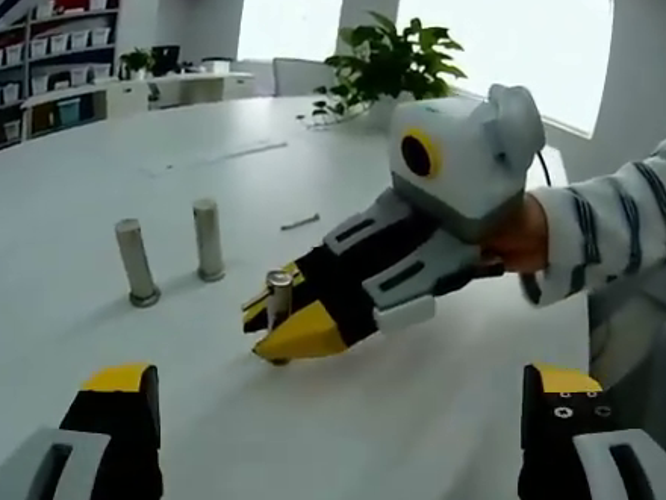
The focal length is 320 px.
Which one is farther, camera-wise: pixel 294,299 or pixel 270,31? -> pixel 270,31
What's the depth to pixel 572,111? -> about 166.6 centimeters
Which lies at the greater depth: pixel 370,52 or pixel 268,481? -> pixel 370,52
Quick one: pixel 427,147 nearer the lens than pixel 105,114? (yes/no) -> yes
